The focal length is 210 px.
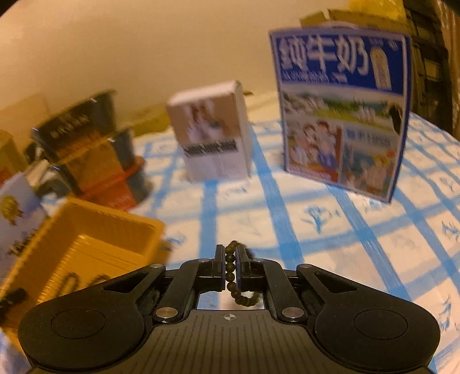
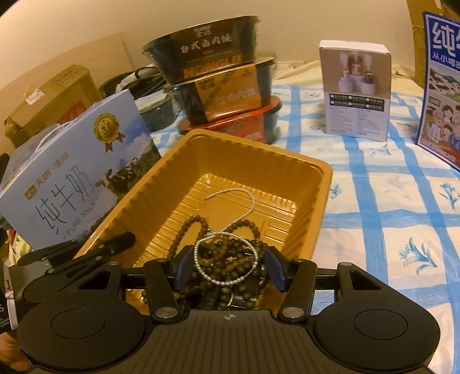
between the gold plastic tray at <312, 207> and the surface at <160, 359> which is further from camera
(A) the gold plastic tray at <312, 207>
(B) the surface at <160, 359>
A
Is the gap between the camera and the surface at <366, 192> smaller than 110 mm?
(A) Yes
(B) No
B
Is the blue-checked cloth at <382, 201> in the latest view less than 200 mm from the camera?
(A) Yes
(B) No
B
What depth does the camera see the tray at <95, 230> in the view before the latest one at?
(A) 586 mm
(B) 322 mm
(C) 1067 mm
B
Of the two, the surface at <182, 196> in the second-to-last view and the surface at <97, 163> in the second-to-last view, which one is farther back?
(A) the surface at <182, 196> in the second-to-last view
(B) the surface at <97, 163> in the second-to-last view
A
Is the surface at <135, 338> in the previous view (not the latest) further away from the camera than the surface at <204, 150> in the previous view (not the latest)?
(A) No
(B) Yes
A
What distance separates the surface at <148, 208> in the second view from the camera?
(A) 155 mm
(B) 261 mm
B
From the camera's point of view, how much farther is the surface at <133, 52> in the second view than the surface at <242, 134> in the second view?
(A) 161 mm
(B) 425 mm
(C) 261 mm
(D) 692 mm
D
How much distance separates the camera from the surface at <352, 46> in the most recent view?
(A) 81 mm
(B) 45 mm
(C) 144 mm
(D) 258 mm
D
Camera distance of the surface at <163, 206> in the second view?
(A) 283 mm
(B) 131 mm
A
